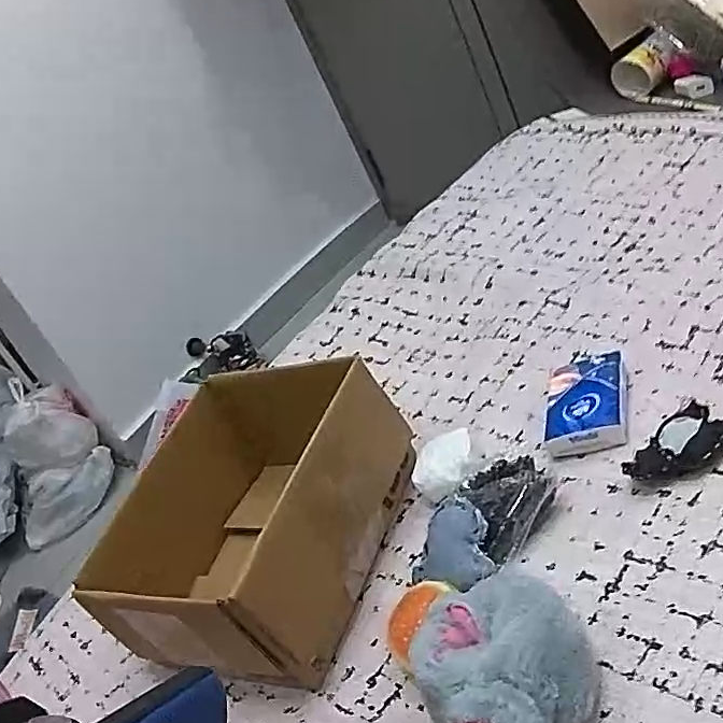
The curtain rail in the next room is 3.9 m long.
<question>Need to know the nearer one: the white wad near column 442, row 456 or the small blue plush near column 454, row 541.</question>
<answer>The small blue plush.</answer>
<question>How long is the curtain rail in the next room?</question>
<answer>The curtain rail in the next room is 3.9 m long.</answer>
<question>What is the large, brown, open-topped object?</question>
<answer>A cardboard box</answer>
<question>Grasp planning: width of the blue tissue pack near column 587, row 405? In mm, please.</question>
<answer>Roughly 53 mm.</answer>
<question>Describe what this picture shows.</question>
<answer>An open container, a fluffy soft toy, a blue-and-white packet and a few other small items lie on a patterned cloth, with a pale wall and plastic bags beyond.</answer>
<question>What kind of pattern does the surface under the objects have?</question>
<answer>It is a pale pinkish-white fabric with broken black lines forming a rough grid.</answer>
